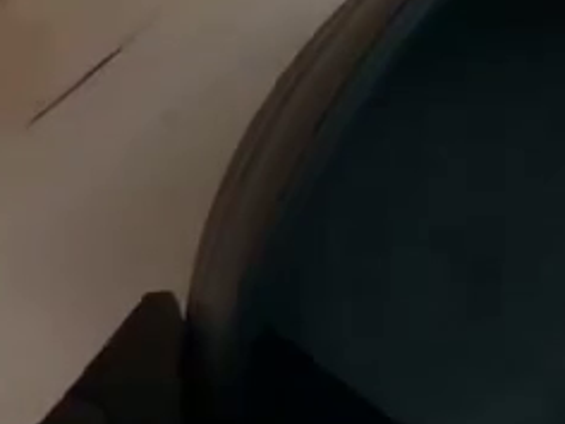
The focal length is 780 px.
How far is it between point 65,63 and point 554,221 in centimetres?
9.9

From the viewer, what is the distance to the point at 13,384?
166 mm

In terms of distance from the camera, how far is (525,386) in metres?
0.149

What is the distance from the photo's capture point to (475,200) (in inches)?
5.46

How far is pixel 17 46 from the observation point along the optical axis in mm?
156

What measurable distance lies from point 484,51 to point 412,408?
2.40 inches

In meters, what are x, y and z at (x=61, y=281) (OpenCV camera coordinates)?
(-0.049, 0.016, 0.167)

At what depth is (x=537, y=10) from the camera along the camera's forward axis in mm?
131

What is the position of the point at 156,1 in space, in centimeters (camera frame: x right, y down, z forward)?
(-2.8, -4.6, 16.7)

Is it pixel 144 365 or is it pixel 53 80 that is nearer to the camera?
pixel 144 365

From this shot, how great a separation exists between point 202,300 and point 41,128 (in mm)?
80

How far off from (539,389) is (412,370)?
2.5cm

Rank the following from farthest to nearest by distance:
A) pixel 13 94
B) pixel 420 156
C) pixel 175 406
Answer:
1. pixel 13 94
2. pixel 420 156
3. pixel 175 406

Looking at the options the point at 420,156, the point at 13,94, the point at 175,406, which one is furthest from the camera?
the point at 13,94

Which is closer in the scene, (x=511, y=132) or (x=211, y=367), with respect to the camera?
(x=211, y=367)

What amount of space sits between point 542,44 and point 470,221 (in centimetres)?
3.1

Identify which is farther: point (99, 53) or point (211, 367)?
point (99, 53)

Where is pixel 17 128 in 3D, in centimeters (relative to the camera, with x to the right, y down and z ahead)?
(-5.6, -1.8, 15.9)

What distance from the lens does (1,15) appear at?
0.505ft

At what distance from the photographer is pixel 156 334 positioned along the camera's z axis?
0.089m

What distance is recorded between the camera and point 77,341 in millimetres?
171

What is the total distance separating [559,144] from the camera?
0.466 feet
